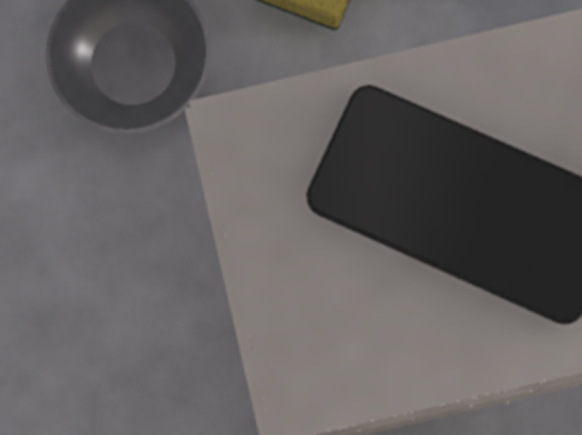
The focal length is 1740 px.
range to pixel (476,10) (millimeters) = 1211
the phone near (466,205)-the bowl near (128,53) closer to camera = phone
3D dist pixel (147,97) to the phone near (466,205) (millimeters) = 385
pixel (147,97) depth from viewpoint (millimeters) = 1203
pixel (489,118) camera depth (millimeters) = 890
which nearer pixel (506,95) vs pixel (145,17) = pixel (506,95)
